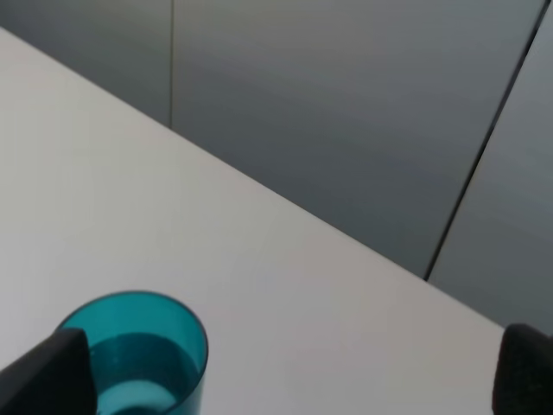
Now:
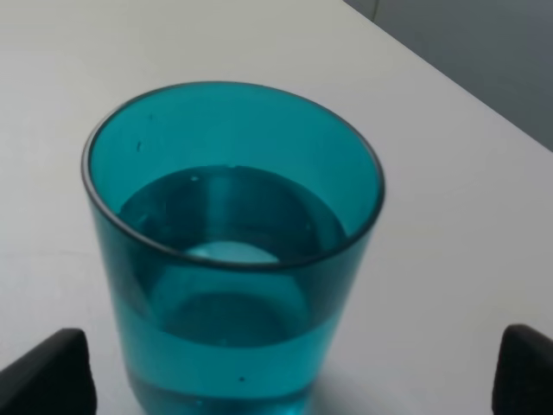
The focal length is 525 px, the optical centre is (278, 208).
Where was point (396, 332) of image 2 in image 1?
[248, 383]
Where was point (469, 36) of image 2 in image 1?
[252, 120]
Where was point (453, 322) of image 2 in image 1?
[280, 364]
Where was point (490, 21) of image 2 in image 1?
[263, 109]
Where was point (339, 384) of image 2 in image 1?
out of view
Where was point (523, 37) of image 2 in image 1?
[288, 119]
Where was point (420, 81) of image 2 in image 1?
[224, 186]
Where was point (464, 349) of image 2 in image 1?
[289, 379]
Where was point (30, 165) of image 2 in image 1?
out of view
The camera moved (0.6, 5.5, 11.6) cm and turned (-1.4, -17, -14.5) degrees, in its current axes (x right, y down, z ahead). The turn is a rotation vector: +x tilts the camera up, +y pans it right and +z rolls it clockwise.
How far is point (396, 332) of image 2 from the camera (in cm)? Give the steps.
Same point in image 1: (248, 383)
Lens distortion: small
Corrected for the turn = (248, 383) rotated by (1.4, 17, 14.5) degrees = (362, 378)
Disparity in y = 378 − 332 = 46 px
Pixels from centre = 378 − 208 = 170 px
Depth = (focal length × move down − pixels from centre × move ahead) ÷ disparity = (525 × 5.5 − 170 × 11.6) ÷ 46 = (2887.5 − 1972) ÷ 46 = 915.5 ÷ 46 = 19.9 cm
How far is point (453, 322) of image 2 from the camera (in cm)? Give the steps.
Same point in image 1: (280, 364)
Lens distortion: small
Corrected for the turn = (280, 364) rotated by (1.4, 17, 14.5) degrees = (399, 371)
Disparity in x = 399 − 453 = -54 px
Pixels from centre = 399 − 278 = 121 px
Depth = (focal length × move right − pixels from centre × move ahead) ÷ disparity = (525 × 0.6 − 121 × 11.6) ÷ (-54) = (315 − 1403.6) ÷ (-54) = -1088.6 ÷ (-54) = 20.2 cm
